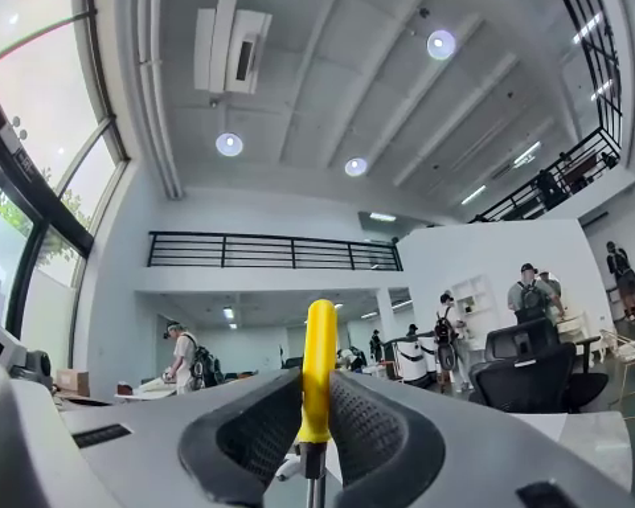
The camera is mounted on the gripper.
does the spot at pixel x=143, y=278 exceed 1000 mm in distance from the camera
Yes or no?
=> Yes
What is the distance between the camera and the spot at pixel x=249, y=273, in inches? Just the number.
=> 152.0
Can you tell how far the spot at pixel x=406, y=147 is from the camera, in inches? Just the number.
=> 217.2
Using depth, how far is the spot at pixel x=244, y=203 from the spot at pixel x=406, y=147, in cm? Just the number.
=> 498.6
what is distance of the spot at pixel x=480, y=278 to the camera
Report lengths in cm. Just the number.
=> 315.7
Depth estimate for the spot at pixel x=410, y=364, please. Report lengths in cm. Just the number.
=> 318.2
